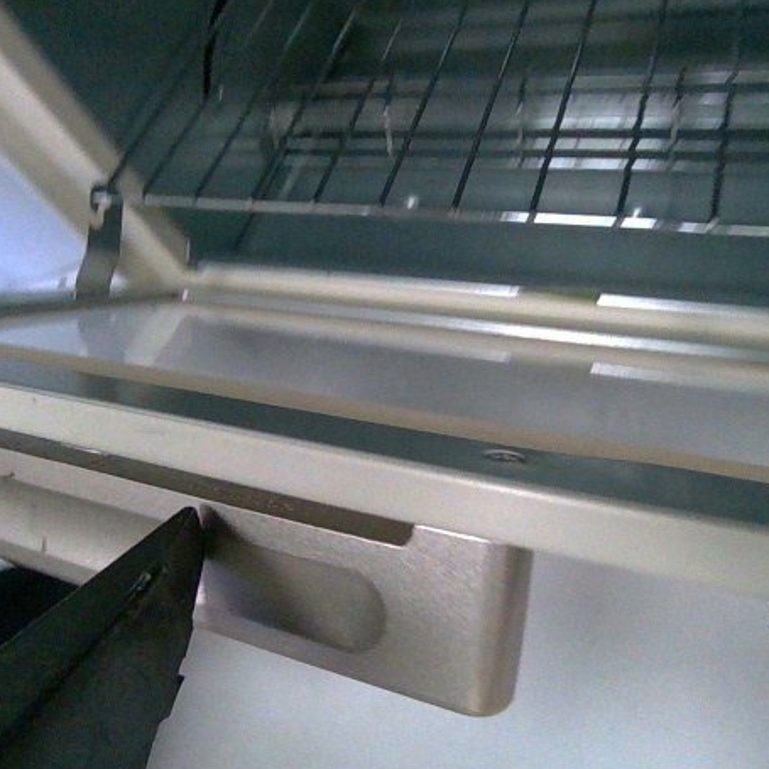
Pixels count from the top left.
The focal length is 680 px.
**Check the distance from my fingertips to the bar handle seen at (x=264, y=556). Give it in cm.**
~3.0 cm

